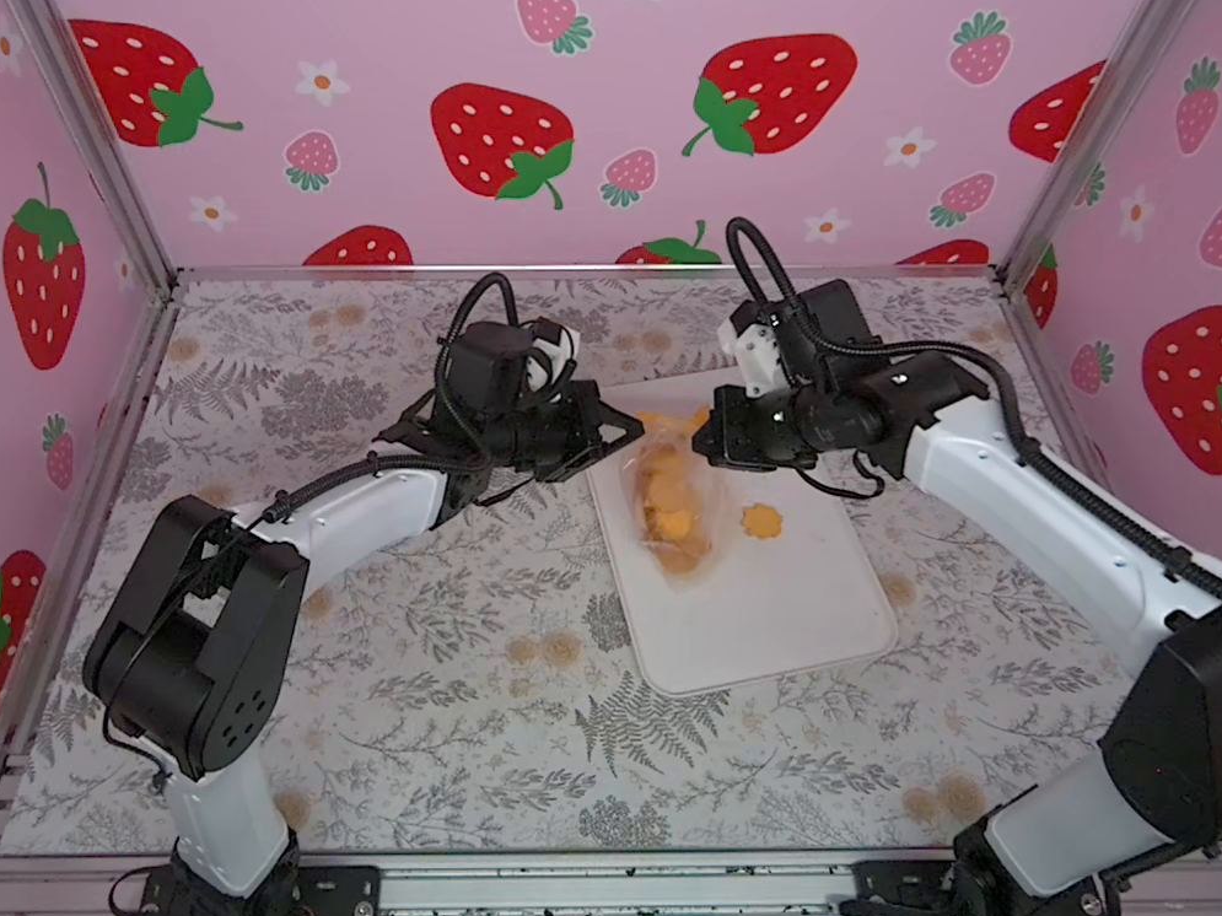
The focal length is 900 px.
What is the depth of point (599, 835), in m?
0.80
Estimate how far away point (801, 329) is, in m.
0.66
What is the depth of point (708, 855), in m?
0.78
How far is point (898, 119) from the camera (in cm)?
110.3
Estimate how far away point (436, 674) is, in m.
0.89
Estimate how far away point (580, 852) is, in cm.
79.3
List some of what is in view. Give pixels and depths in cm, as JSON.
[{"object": "single cookie apart", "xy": [760, 521], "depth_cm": 99.0}]
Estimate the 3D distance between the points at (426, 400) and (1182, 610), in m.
0.52
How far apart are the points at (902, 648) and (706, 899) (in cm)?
30.9
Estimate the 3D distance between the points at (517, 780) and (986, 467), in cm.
52.2
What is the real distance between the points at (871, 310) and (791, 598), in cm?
45.7
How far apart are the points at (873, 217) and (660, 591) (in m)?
0.61
